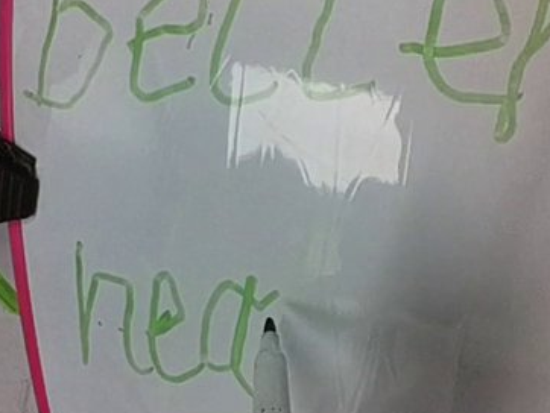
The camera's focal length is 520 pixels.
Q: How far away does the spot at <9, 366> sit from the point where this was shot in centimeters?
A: 30.8 cm.
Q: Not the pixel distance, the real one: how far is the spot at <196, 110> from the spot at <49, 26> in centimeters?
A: 5.9 cm.
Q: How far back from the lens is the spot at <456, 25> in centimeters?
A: 11.8 cm.
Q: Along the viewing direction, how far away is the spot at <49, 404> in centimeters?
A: 19.0 cm.
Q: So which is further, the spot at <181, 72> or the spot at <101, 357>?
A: The spot at <101, 357>.
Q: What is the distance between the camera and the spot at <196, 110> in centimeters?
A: 14.3 cm.
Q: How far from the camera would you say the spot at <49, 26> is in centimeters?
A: 15.0 cm.
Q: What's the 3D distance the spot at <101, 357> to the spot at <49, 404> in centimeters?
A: 4.4 cm.
